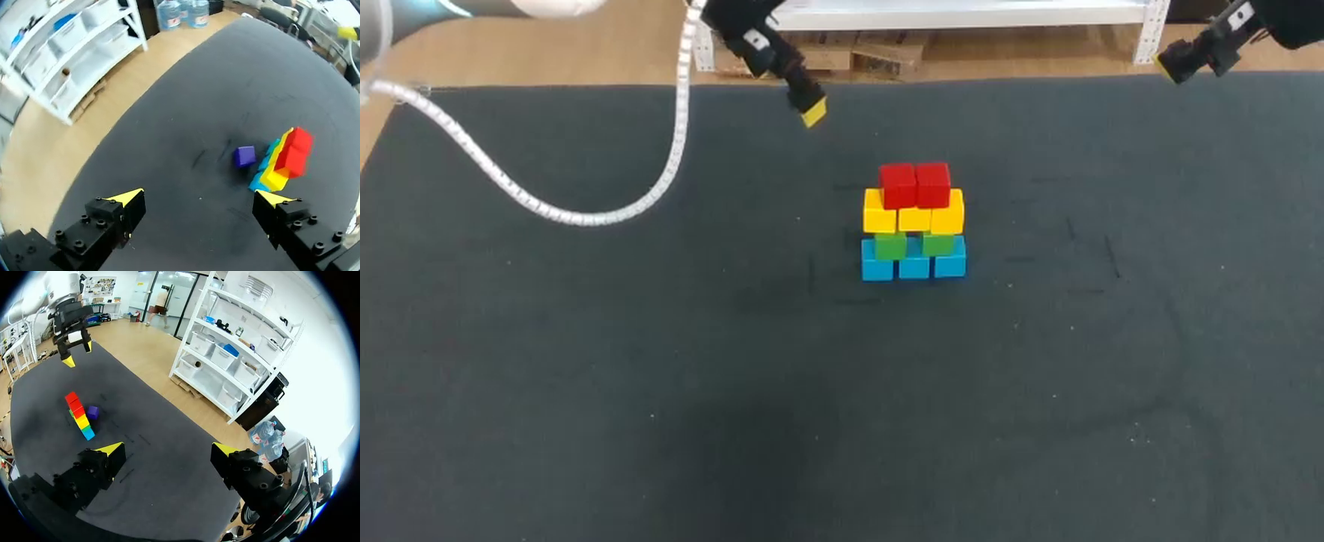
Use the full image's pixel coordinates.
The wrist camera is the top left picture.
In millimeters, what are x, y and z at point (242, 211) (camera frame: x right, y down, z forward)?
(108, 137, 228)

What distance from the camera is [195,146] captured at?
0.28 m

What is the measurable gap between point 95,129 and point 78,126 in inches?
9.49

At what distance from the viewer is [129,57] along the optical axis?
138.9 cm

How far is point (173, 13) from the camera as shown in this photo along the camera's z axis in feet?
4.19

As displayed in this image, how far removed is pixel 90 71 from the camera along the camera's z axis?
1.18 m

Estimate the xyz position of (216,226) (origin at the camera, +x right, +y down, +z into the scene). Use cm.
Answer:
(6.0, 15.9, 22.4)

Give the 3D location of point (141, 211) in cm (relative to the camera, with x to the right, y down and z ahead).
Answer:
(-3.0, 5.7, 10.0)

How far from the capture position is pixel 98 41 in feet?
3.46

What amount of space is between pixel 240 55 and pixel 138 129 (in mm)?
337

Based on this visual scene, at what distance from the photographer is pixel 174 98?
319mm

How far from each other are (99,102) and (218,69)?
1224 mm

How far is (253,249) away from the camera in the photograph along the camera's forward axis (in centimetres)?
19.6

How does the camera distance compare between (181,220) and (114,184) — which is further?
(114,184)

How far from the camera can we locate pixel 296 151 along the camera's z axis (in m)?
0.14

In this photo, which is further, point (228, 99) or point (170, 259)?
point (228, 99)

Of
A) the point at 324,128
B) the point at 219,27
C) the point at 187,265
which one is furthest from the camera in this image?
the point at 219,27

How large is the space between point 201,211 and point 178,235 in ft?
0.20

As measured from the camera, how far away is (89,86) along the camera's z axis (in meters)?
1.13

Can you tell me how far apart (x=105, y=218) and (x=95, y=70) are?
1498 mm

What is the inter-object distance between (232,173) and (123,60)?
1583 mm

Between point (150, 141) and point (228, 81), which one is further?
point (228, 81)

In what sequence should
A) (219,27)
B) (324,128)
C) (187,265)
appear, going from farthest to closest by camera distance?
(219,27)
(324,128)
(187,265)
